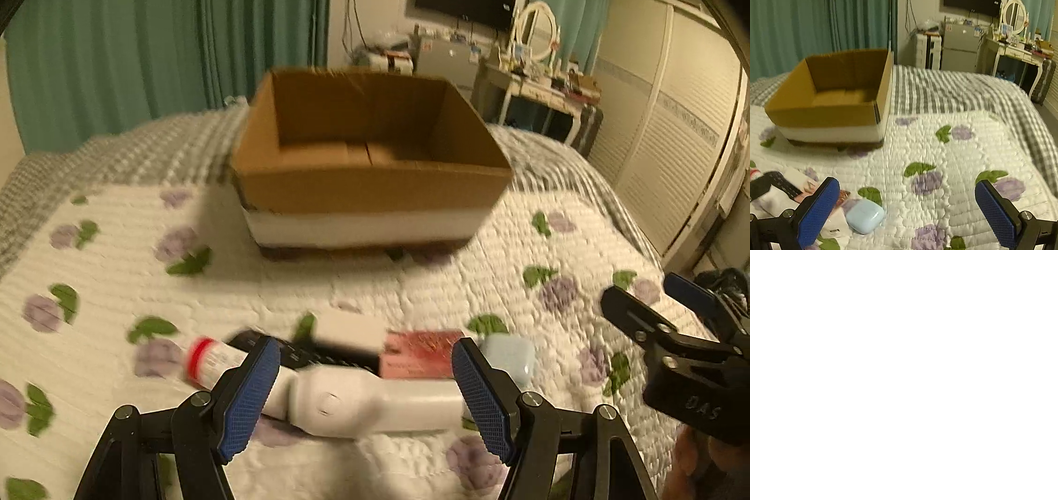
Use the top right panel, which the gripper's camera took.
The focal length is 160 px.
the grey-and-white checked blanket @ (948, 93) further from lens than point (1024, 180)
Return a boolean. true
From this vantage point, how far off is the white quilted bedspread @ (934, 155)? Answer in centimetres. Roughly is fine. 27 centimetres
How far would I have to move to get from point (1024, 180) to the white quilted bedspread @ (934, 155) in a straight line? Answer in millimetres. 153 millimetres
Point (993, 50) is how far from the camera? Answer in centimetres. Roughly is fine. 152 centimetres
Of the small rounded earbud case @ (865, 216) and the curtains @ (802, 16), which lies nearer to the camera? the small rounded earbud case
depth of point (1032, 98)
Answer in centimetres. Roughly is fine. 171 centimetres
